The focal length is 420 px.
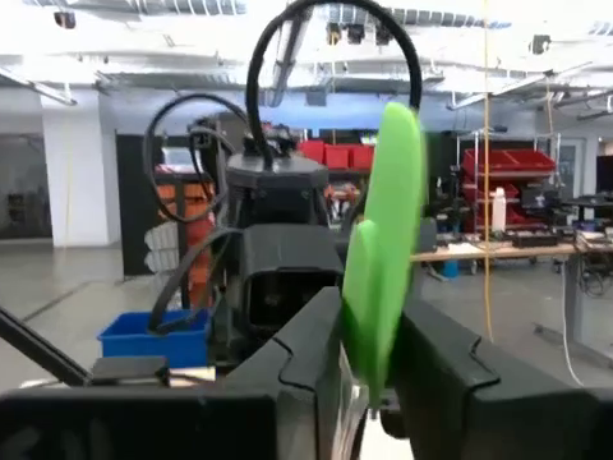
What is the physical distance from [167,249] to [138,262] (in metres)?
1.946

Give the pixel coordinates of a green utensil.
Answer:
(385, 230)

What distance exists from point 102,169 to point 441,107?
14.089 ft

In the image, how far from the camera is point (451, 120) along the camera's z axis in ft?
16.519

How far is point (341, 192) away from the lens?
7.111ft

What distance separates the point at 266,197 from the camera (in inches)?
9.69

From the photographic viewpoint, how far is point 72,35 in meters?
4.312

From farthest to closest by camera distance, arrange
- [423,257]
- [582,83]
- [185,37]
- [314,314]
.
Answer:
[582,83], [185,37], [423,257], [314,314]

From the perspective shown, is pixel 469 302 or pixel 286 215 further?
pixel 469 302

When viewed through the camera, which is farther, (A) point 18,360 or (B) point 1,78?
(B) point 1,78

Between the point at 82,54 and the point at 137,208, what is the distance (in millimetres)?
1747

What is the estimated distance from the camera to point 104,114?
17.321ft

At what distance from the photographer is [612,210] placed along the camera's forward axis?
388.0 centimetres

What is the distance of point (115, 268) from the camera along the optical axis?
15.283 feet

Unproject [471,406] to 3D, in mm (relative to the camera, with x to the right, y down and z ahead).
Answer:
(24, 25, 58)

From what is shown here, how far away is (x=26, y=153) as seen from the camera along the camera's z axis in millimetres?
5168

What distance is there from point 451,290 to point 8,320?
152.10 inches

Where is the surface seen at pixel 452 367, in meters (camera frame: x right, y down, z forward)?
(0.023, 0.022, 0.065)
